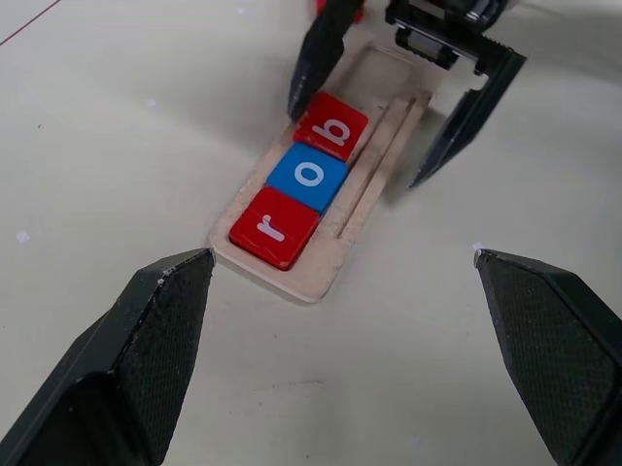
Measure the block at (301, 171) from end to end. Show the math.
Actual size ≈ 3.1 cm
Edge pixels: (281, 160), (337, 191)
Size in the image = √((337 - 281)² + (191 - 160)²) = 64 px
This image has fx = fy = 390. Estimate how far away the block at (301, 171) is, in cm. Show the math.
Distance = focal length × actual size / size in the image = 390 × 3.1 / 64 = 18.9 cm
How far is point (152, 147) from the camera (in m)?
0.20
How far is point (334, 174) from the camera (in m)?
0.19
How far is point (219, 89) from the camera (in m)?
0.21
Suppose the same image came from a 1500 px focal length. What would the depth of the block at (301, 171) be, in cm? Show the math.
Distance = focal length × actual size / size in the image = 1500 × 3.1 / 64 = 72.7 cm
